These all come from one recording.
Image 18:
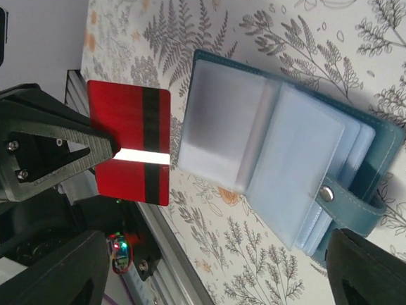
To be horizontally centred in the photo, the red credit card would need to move right.
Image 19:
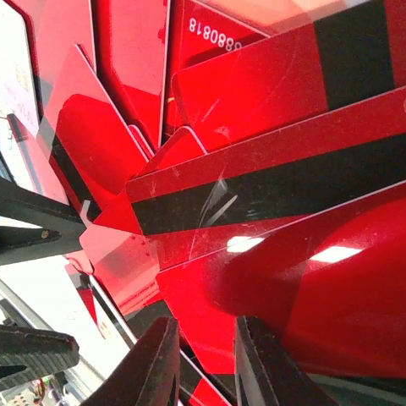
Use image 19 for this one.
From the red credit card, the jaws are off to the left as seen in the photo.
